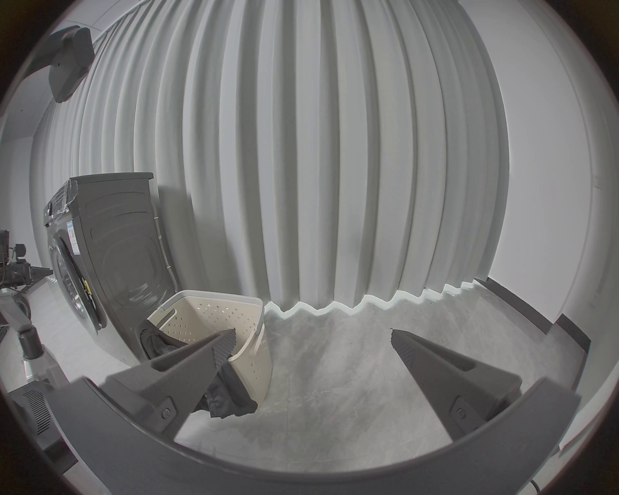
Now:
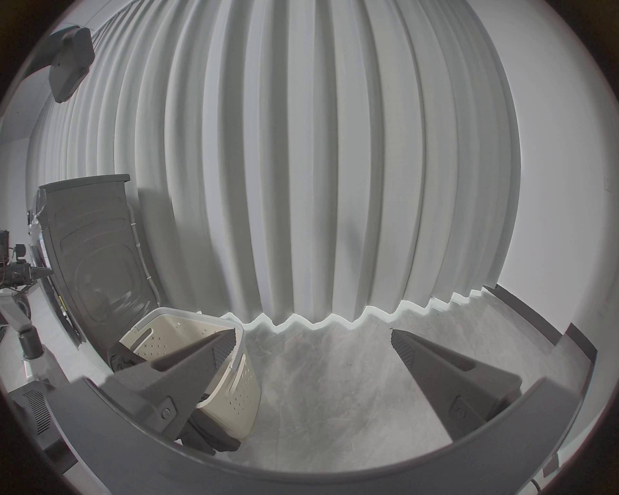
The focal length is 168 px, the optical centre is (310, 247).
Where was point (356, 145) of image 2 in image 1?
[355, 152]
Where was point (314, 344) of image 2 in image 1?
[318, 327]
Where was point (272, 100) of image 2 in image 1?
[283, 112]
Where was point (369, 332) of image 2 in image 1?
[368, 317]
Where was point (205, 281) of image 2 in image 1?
[219, 271]
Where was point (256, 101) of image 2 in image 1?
[269, 113]
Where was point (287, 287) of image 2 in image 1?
[294, 275]
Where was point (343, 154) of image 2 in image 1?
[344, 159]
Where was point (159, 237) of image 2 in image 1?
[177, 231]
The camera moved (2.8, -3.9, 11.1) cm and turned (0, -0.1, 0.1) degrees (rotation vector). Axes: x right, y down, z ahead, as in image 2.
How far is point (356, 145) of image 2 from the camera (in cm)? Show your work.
In image 1: (355, 152)
Lens distortion: too large to triangulate
Estimated depth ≈ 58.9 cm
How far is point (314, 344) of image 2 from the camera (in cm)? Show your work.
In image 1: (318, 327)
Lens distortion: too large to triangulate
Estimated depth ≈ 73.6 cm
